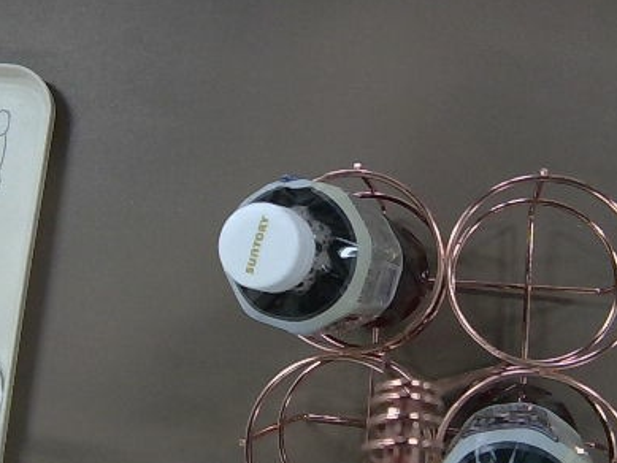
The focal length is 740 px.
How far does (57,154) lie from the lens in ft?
1.65

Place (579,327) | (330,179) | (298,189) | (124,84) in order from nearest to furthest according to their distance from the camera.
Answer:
1. (298,189)
2. (579,327)
3. (330,179)
4. (124,84)

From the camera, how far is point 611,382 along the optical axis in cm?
43.1

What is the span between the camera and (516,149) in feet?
1.51

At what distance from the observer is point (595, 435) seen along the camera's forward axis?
1.407ft

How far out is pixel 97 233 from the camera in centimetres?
49.0

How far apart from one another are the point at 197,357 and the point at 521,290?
205mm

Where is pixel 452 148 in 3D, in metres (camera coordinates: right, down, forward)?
(0.091, -0.053, 0.465)

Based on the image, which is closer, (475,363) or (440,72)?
(475,363)

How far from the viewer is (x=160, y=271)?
0.48m

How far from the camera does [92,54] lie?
510mm

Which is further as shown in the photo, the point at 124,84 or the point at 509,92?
the point at 124,84

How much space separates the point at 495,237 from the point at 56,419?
0.990ft

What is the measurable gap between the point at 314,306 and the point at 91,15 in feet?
1.06

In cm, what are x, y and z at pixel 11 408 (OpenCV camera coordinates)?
(-19.2, 11.4, 48.0)

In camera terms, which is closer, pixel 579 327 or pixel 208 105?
pixel 579 327

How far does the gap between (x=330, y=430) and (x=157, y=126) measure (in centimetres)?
22.8

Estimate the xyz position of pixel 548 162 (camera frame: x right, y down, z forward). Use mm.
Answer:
(149, -43, 456)

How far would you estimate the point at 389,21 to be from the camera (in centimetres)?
48.3

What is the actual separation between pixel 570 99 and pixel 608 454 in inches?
8.49

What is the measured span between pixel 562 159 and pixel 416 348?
0.485 feet

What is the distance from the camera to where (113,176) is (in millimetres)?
494

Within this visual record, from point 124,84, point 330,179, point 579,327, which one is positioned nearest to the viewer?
point 579,327
